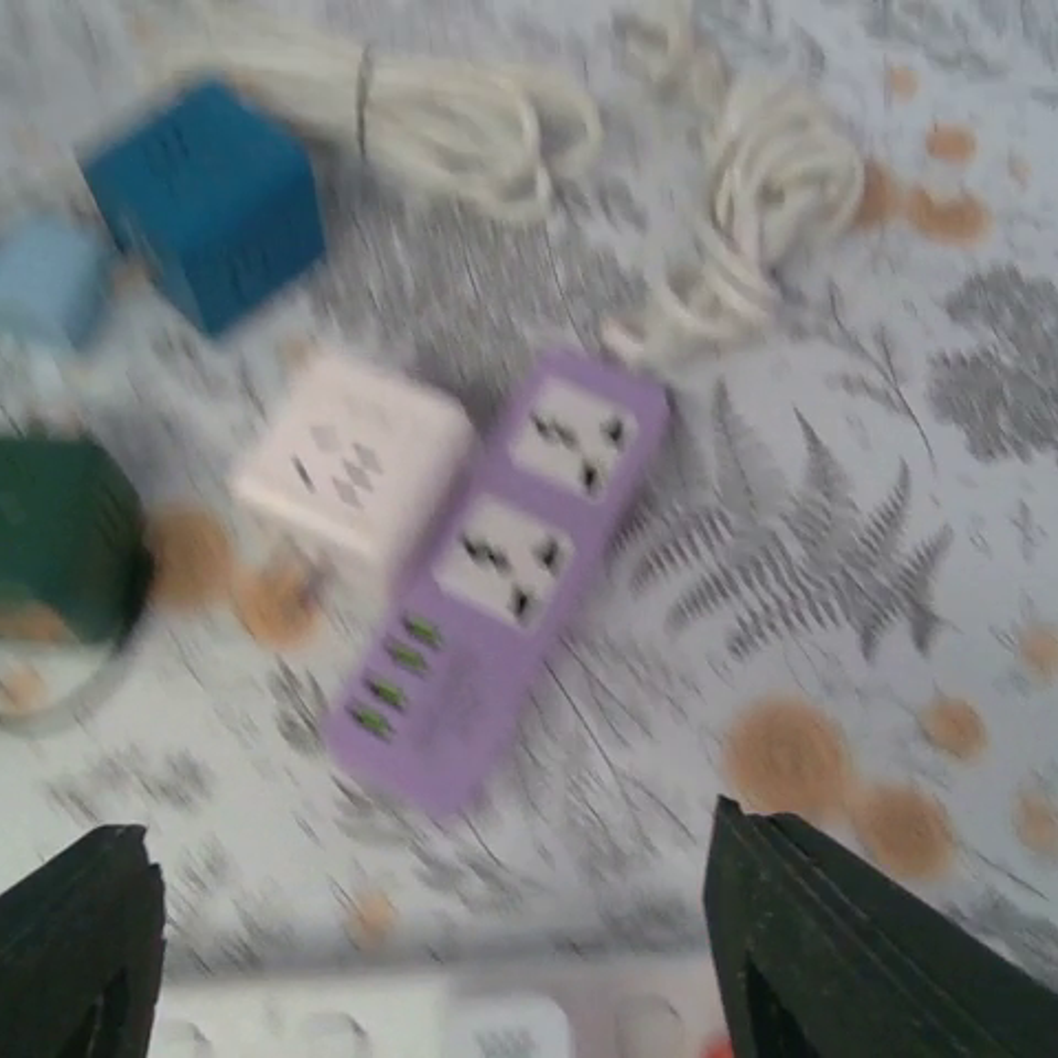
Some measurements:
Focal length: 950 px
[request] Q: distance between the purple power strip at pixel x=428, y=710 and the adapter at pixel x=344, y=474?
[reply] 7.4 cm
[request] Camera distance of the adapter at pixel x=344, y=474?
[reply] 27.9 cm
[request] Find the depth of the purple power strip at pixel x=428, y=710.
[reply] 28.0 cm
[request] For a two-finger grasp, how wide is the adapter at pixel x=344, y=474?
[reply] 5.7 cm
